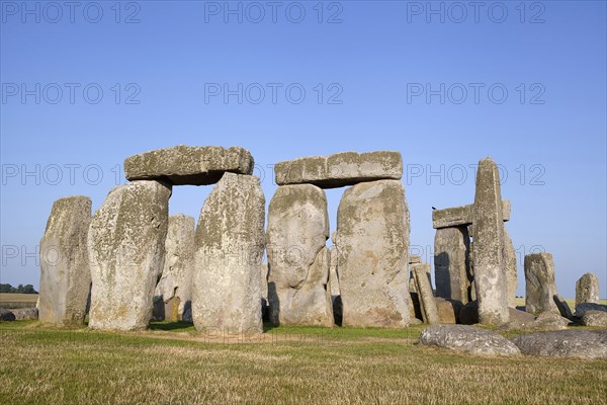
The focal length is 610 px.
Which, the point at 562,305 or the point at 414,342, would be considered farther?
the point at 562,305

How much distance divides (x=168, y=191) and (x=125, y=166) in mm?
1033

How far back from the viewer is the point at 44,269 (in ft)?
43.9

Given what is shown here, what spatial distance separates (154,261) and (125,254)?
578 millimetres

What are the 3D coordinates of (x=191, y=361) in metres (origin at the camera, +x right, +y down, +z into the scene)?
(-1.37, 1.96, 7.45)

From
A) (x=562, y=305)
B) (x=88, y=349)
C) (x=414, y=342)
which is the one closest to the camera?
(x=88, y=349)

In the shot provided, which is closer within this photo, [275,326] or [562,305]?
[275,326]

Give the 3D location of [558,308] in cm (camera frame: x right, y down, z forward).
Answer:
(884, 366, 2098)

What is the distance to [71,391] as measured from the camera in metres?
5.38

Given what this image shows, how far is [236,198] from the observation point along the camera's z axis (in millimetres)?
11891

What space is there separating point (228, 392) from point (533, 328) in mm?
9877

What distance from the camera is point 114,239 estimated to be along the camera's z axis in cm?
1230

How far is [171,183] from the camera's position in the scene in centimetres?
1312

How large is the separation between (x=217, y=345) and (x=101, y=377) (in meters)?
3.73

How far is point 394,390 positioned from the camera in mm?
5566

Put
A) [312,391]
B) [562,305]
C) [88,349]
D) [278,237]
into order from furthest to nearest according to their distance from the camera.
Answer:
[562,305] → [278,237] → [88,349] → [312,391]

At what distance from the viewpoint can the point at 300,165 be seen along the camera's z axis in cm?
1705

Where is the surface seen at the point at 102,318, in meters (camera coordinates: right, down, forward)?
(-4.02, 2.32, 12.14)

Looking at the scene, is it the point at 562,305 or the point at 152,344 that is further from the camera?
the point at 562,305

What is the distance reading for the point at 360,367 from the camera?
725 centimetres

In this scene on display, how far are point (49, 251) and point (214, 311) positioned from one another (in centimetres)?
433

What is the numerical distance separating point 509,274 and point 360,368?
1829cm

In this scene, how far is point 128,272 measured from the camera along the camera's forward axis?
12.1 meters
